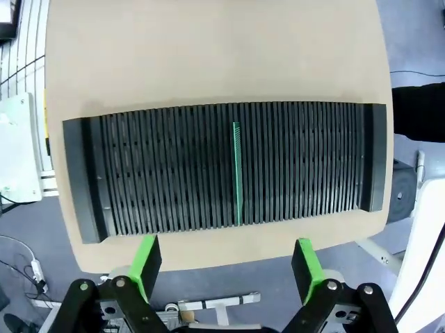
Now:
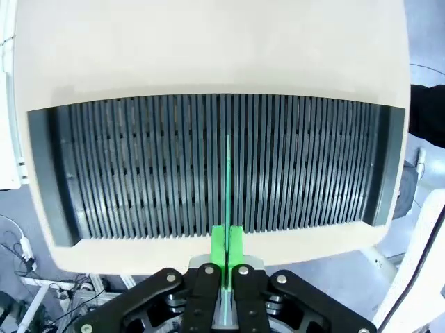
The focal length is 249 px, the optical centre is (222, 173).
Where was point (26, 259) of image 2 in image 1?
[37, 281]
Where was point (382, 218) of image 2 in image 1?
[378, 204]
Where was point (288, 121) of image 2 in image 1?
[285, 123]
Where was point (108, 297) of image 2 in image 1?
hidden
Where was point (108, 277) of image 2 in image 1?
hidden
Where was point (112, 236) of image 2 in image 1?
[137, 233]
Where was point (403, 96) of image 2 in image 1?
[385, 95]
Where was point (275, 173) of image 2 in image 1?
[278, 168]
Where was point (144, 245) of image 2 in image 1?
[167, 239]
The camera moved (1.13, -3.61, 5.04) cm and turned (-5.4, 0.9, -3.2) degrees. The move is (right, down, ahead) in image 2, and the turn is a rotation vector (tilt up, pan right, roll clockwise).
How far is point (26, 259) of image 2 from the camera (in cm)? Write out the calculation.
Match in image 1: (37, 281)
Lens distortion: too large to triangulate
Estimated depth ~ 124.2 cm
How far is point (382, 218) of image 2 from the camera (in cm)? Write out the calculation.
Match in image 1: (378, 204)
Lens distortion: too large to triangulate
Estimated depth ~ 31.9 cm
